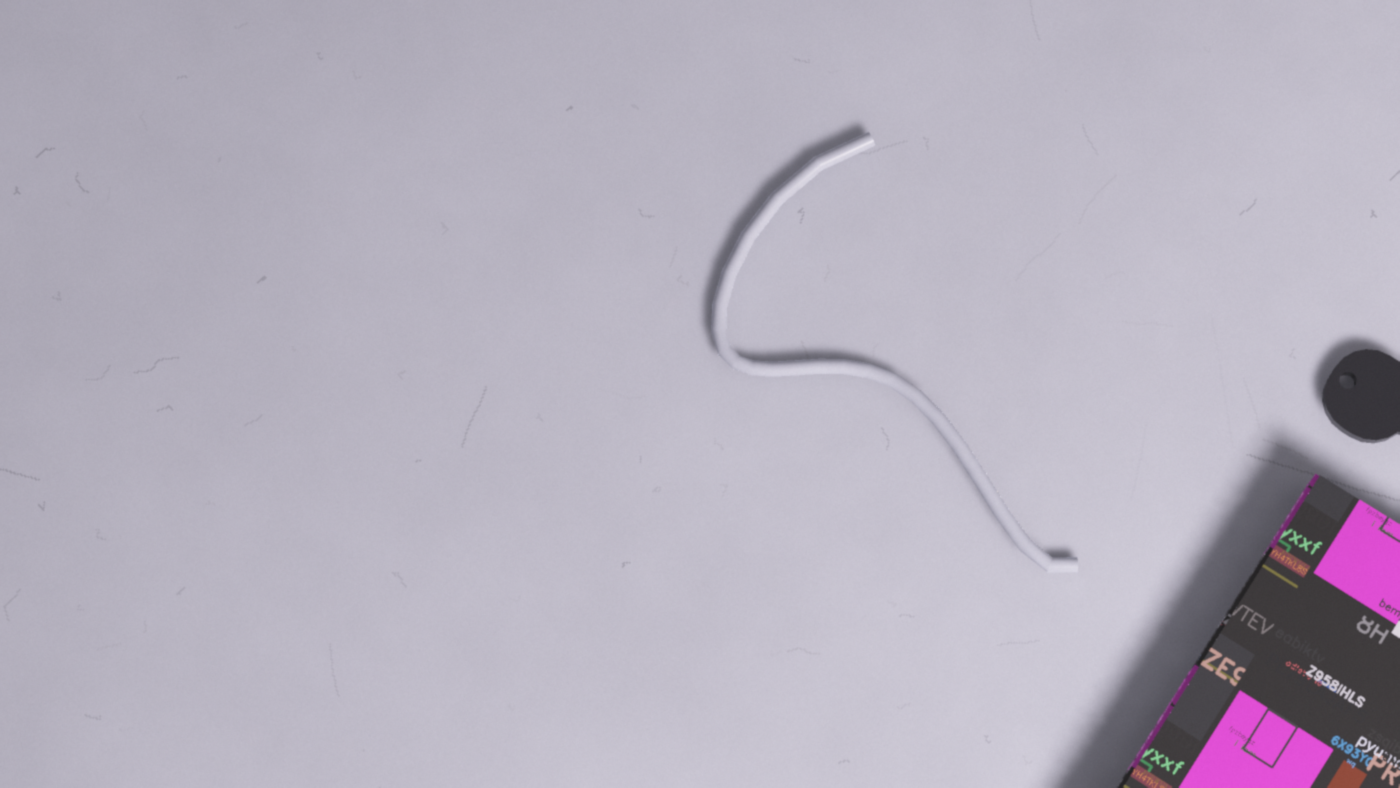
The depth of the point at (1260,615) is 828 mm.
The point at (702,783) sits 837 mm from the camera.
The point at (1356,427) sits 848 mm from the camera.
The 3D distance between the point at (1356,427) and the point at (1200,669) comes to 70 mm.
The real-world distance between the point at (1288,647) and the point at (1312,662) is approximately 6 mm.
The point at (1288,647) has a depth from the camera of 827 mm.
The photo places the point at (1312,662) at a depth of 826 mm.
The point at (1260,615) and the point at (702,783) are 132 mm apart.
